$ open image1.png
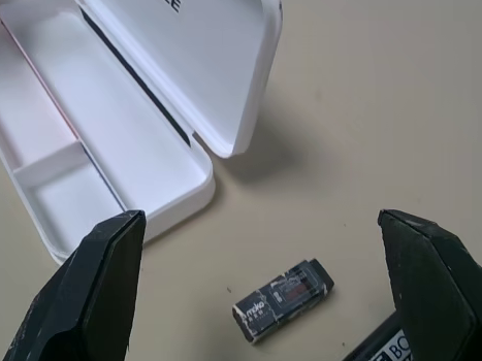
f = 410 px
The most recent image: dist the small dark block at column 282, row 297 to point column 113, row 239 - 9 cm
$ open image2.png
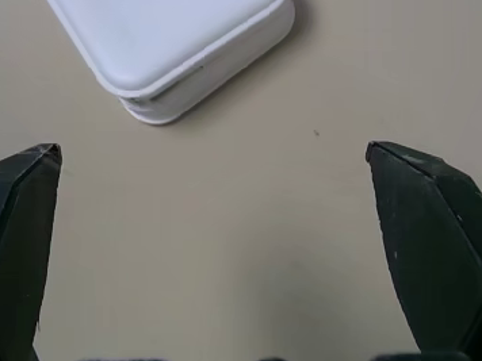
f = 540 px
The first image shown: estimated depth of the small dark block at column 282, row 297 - 16 cm
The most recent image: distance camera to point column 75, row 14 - 22 cm
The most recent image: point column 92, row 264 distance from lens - 21 cm
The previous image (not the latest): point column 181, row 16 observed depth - 20 cm
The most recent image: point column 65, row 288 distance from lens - 21 cm
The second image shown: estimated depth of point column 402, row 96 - 21 cm
